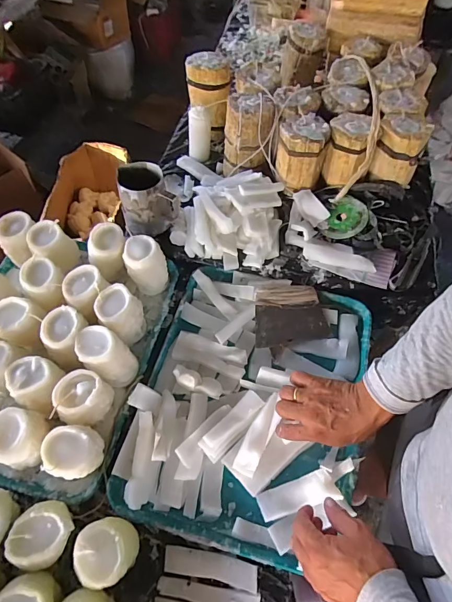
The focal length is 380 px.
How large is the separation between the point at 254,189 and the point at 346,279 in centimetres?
23.7

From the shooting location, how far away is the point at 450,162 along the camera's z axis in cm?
163.7

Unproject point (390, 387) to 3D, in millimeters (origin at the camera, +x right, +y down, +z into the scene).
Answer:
(199, 104, 449)

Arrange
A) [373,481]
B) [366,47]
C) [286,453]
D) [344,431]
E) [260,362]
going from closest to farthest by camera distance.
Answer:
1. [344,431]
2. [286,453]
3. [260,362]
4. [366,47]
5. [373,481]

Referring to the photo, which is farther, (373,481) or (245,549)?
(373,481)

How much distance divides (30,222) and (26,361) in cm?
27.7

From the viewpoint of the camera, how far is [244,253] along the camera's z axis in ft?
2.295

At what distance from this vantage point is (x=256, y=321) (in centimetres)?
65.8

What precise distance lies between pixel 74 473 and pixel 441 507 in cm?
42.5

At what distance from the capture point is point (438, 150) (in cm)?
155.4

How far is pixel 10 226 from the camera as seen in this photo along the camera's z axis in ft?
2.227

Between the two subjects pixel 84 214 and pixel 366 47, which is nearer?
pixel 366 47

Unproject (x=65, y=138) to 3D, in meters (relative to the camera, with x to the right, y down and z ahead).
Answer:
(-0.765, -0.776, 1.819)

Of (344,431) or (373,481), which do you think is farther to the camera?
(373,481)

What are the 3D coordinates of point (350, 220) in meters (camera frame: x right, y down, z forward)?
(0.232, -0.151, 0.696)

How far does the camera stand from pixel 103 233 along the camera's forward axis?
657 millimetres

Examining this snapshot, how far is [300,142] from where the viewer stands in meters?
0.661

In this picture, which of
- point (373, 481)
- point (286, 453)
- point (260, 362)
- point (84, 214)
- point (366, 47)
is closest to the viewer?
point (286, 453)

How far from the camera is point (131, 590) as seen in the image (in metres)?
0.489

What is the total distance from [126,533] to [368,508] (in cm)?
88.1

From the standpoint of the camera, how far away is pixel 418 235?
723 mm

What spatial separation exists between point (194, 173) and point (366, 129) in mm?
353

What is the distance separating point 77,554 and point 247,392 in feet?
0.990
